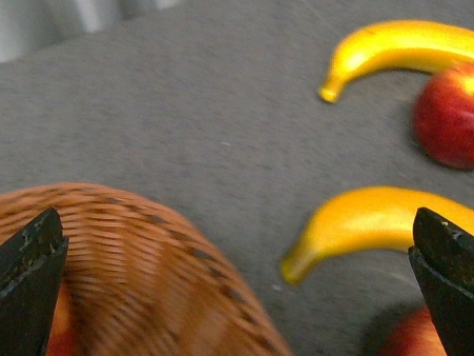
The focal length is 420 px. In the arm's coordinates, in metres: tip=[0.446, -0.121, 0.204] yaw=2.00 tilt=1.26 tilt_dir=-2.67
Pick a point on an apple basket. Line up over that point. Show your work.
Apple basket: pixel (163, 304)
Going straight down, the gripper lands at: (236, 352)
Error right in the image ≈ -0.040 m
Error up in the image ≈ 0.032 m
Image right, in the arm's axes = (cos(yaw), sin(yaw)) = (cos(2.00), sin(2.00)) = (-0.416, 0.909)
Image up, in the arm's axes = (-sin(yaw), cos(yaw)) = (-0.909, -0.416)
Move = error right × image right + error up × image up = -0.040 × (-0.416, 0.909) + 0.032 × (-0.909, -0.416) = (-0.012, -0.050) m
Goal = tip + move = (0.446, -0.121) + (-0.012, -0.050) = (0.434, -0.171) m
Length of the move = √((-0.012)² + (-0.050)²) = 0.051 m
Lined up to begin with (within 0.02 m)? 0.051 ≥ 0.02, so no
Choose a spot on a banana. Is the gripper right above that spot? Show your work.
Banana: pixel (419, 45)
Going straight down, the gripper lands at: (236, 352)
Error right in the image ≈ 0.165 m
Error up in the image ≈ 0.231 m
Image right, in the arm's axes = (cos(yaw), sin(yaw)) = (cos(2.00), sin(2.00)) = (-0.416, 0.909)
Image up, in the arm's axes = (-sin(yaw), cos(yaw)) = (-0.909, -0.416)
Move = error right × image right + error up × image up = 0.165 × (-0.416, 0.909) + 0.231 × (-0.909, -0.416) = (-0.279, 0.054) m
Goal = tip + move = (0.446, -0.121) + (-0.279, 0.054) = (0.167, -0.067) m
Length of the move = √((-0.279)² + 0.054²) = 0.284 m
Lined up (within 0.02 m)? 0.284 ≥ 0.02, so no
